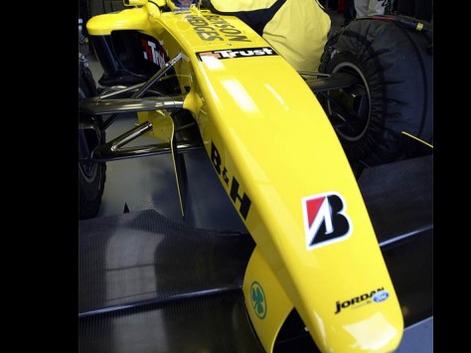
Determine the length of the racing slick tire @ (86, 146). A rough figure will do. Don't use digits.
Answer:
Seventy-five centimetres.
